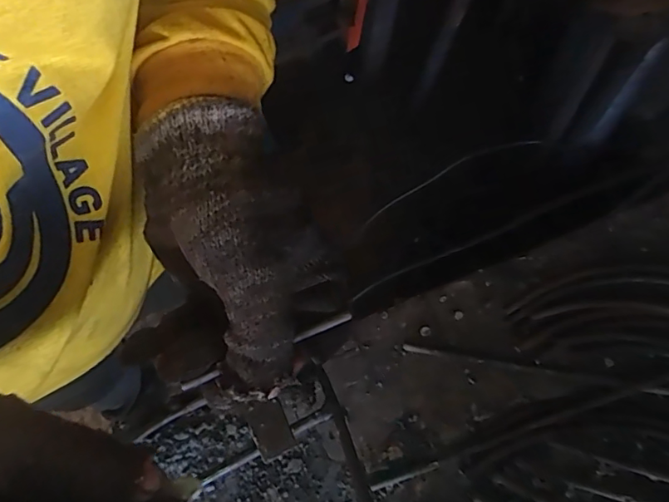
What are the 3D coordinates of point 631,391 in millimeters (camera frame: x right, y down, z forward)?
(181, 85, 327)

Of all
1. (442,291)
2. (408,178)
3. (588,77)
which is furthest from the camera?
(408,178)

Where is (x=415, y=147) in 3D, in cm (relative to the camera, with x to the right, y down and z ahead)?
(18.7, -24.2, 122.9)

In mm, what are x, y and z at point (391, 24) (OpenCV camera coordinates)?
(120, -477, 1106)

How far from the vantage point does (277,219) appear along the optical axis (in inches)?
9.22

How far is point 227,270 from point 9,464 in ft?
0.333

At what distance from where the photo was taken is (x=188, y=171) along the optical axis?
23.0 centimetres

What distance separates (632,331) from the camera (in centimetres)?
33.3

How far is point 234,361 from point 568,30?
103.8cm

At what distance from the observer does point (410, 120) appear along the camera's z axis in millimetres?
1214

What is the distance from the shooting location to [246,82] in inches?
10.17

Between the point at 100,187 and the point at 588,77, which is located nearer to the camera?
the point at 100,187

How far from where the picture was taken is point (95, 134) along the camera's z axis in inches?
9.25

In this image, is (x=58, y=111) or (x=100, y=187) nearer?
(x=58, y=111)

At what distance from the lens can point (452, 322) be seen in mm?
326

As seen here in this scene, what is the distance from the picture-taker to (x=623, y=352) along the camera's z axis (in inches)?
13.05

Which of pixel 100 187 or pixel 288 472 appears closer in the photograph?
pixel 100 187

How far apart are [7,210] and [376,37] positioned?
3.451ft

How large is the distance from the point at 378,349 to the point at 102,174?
0.610 feet

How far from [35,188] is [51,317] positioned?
0.070 metres

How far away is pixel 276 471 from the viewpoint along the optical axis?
30.2 cm

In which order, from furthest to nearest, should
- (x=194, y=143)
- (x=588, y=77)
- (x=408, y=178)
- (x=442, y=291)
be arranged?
1. (x=408, y=178)
2. (x=588, y=77)
3. (x=442, y=291)
4. (x=194, y=143)

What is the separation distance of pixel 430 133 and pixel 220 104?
0.986 m
